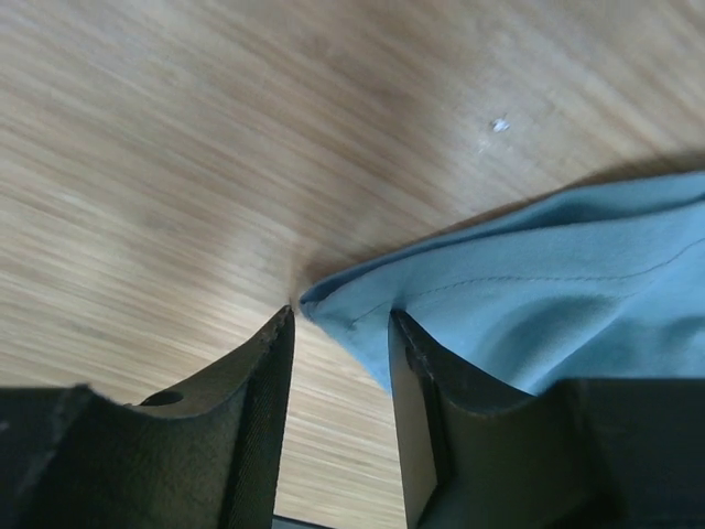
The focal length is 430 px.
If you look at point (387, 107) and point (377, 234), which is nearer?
point (387, 107)

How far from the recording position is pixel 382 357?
0.538 feet

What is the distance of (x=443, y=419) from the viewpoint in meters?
0.070

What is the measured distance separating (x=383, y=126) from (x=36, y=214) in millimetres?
105

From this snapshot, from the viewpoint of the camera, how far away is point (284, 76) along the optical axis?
97 mm

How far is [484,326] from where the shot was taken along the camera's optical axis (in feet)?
0.485

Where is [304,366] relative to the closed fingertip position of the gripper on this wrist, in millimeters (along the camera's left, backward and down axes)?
(16, -25, 22)

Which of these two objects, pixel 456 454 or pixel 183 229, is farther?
pixel 183 229

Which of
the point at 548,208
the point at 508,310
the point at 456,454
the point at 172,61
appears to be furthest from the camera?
the point at 508,310

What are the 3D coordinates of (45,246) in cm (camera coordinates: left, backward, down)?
(9.7, -13.5, -0.7)

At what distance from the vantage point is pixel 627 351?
0.150 m

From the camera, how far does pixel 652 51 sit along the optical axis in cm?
9.0

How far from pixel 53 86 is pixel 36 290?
82mm

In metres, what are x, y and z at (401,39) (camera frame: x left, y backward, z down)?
(-0.010, -0.090, -0.048)

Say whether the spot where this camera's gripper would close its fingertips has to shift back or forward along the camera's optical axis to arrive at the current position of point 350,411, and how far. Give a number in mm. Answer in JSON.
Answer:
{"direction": "forward", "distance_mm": 49}

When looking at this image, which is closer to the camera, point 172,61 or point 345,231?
point 172,61

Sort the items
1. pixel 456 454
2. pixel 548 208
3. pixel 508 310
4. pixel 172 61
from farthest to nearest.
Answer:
pixel 508 310 > pixel 548 208 > pixel 172 61 > pixel 456 454

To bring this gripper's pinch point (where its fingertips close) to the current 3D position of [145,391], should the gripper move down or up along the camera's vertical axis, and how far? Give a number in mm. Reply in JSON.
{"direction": "down", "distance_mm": 38}

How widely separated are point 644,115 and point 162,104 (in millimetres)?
113

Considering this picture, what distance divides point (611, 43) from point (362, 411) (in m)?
0.164

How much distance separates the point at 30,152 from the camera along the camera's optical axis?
0.369 ft

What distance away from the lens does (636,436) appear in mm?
32

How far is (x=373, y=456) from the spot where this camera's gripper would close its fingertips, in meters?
0.117

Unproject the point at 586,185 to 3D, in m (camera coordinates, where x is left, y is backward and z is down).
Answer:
(-0.061, -0.113, -0.021)

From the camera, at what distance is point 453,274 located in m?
0.133

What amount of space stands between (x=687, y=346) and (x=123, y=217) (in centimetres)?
18.8
